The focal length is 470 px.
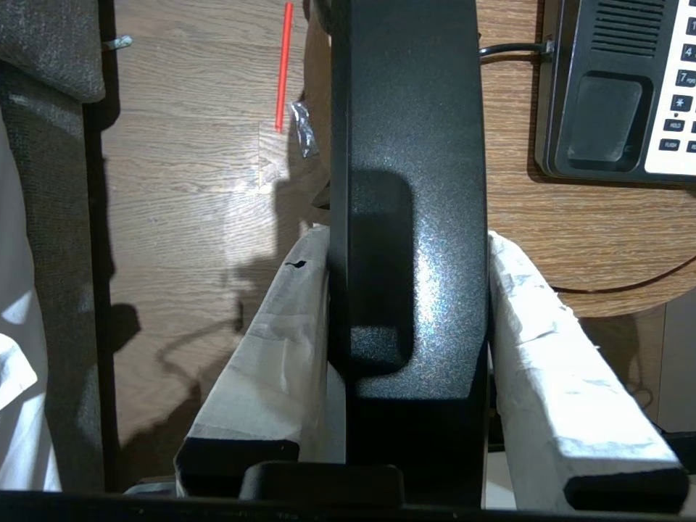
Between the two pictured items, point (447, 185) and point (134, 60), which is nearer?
point (447, 185)

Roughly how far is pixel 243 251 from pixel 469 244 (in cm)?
80.5

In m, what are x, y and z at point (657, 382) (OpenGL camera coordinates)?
(0.700, -0.274, -1.022)

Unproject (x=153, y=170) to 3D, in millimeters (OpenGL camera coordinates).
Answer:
(-337, 158, -824)

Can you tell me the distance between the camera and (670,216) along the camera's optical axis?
35.0cm

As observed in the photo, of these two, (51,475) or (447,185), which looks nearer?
(447,185)

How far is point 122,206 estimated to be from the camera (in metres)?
0.817

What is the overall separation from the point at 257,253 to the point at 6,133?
1.467 ft

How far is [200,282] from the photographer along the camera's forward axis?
33.77 inches

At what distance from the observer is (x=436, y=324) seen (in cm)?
9.5

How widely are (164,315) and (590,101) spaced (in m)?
0.765

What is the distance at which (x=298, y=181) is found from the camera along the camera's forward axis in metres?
0.873

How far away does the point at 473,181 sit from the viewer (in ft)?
0.324

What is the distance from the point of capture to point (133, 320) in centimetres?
84.0

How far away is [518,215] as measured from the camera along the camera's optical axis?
1.109 feet

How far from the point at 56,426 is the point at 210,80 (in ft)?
1.915

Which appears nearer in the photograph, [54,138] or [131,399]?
[54,138]

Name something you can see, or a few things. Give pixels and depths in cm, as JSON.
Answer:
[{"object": "handset", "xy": [410, 217], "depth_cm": 9.8}, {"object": "red straw", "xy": [283, 64], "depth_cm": 84.0}]
